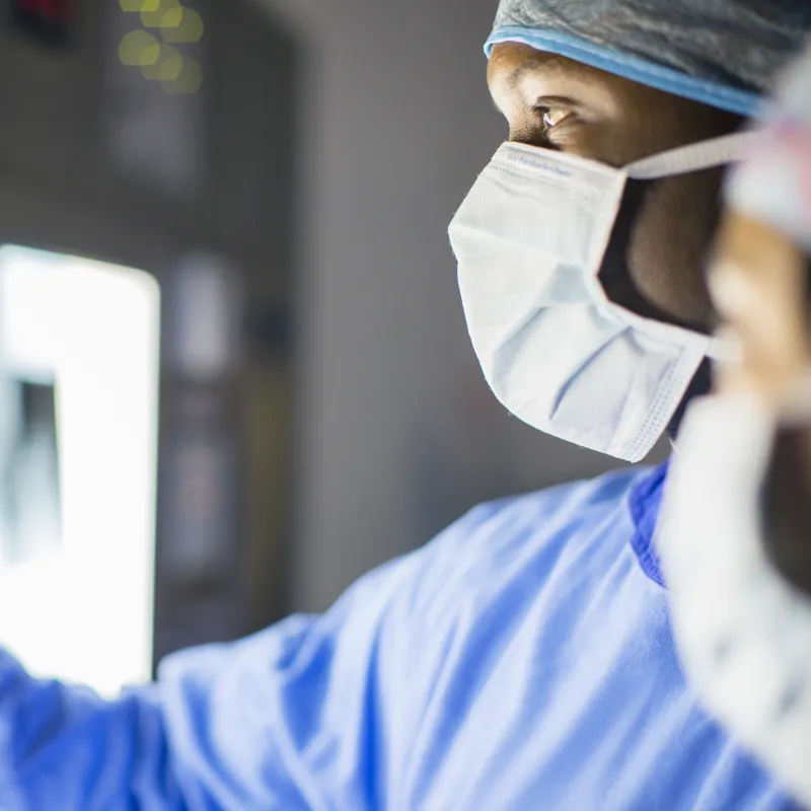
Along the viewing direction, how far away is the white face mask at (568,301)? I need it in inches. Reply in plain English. Somewhere near 23.2 inches.
